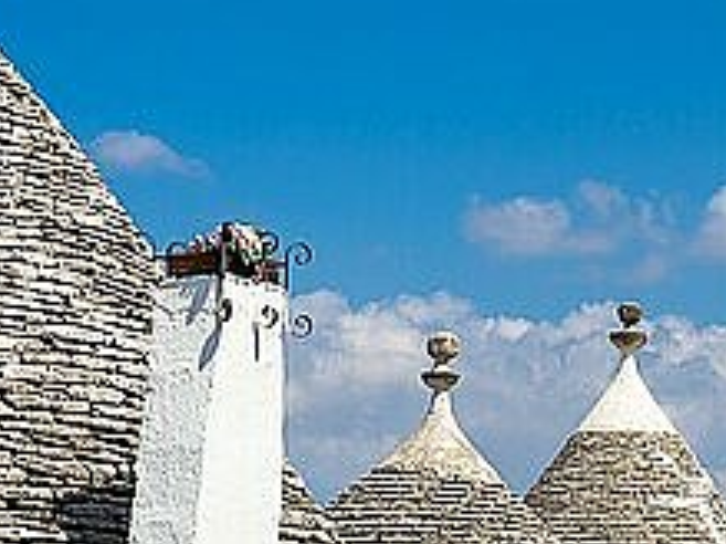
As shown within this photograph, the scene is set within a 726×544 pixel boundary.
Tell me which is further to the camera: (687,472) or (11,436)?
(687,472)

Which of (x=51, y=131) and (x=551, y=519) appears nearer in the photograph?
(x=51, y=131)

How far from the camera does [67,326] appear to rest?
47.3ft

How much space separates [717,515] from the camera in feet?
75.5

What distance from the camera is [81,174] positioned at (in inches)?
612

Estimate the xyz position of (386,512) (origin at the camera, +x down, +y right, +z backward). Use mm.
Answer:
(1798, 175, -19884)

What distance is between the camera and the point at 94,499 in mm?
13685

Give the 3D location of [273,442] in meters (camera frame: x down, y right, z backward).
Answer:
(0.86, -0.45, -13.45)

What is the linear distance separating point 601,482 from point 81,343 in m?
9.51

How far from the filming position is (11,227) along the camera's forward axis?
14.7 m

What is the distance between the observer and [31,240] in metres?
14.7

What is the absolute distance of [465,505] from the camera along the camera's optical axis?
19856mm

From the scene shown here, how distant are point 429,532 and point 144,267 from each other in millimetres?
4947

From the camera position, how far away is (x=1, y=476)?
13.5 metres

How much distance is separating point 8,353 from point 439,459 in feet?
22.1

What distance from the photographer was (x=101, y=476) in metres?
13.8

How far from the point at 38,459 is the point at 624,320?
1094 cm

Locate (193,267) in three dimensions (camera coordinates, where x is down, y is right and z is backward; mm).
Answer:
(-25, -848, -13369)

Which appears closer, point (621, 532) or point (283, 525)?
point (283, 525)

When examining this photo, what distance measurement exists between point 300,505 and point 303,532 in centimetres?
24

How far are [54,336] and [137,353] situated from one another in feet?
1.76
